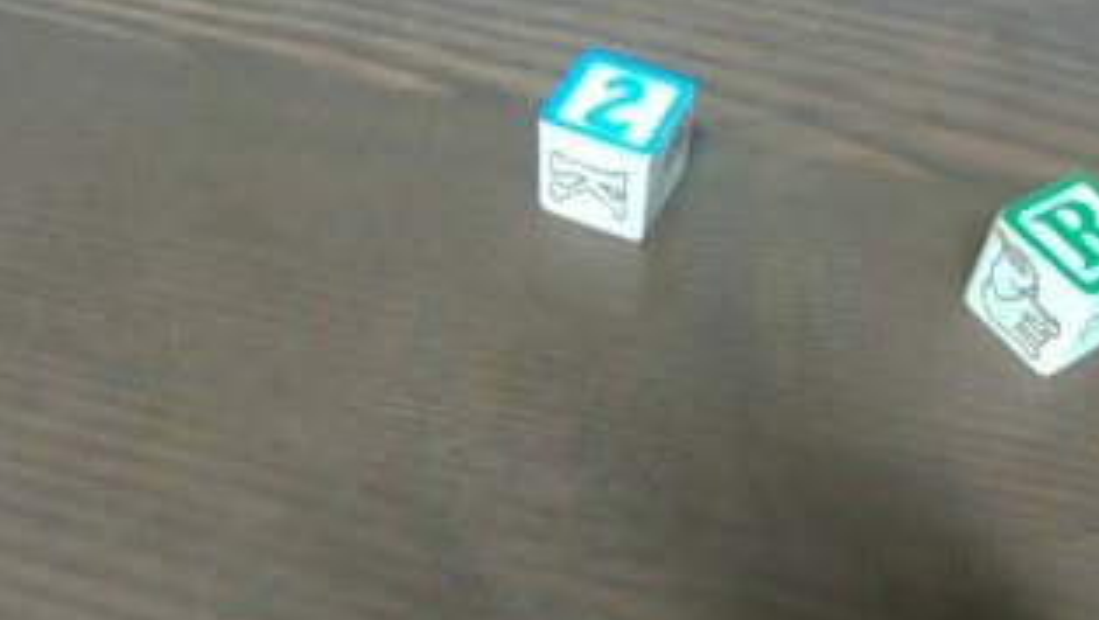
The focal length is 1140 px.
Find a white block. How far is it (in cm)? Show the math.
Pixel: (621, 103)
Opposite edges: (586, 221), (638, 64)
Span in the image = √((638 − 586)² + (221 − 64)²) = 165 px
True span ≈ 4.0 cm
Distance = focal length × true span ÷ span in the image = 1140 × 4.0 ÷ 165 = 27.6 cm
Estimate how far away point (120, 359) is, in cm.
25.0
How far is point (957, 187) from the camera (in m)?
0.306
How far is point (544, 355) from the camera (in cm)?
25.9
